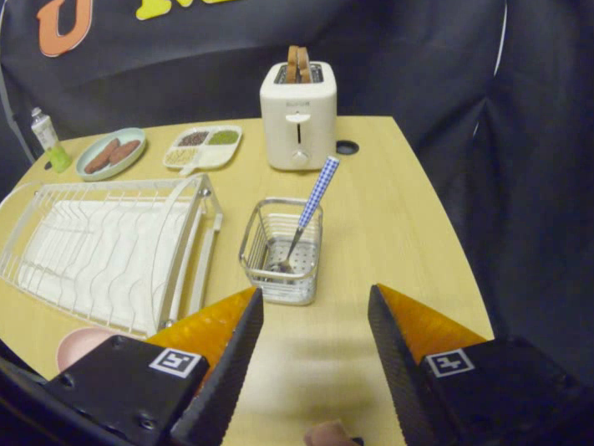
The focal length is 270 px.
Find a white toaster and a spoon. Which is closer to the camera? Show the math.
White toaster: pixel (298, 115), depth ≈ 39.7 cm
Spoon: pixel (311, 207), depth ≈ 28.7 cm
Compare the depths: 28.7 < 39.7
Answer: spoon
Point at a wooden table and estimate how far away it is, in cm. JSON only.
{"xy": [396, 229], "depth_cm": 37.1}
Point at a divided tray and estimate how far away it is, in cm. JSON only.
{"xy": [201, 147], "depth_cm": 53.6}
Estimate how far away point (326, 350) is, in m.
0.240
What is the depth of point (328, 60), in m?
0.642
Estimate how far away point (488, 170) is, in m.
0.759
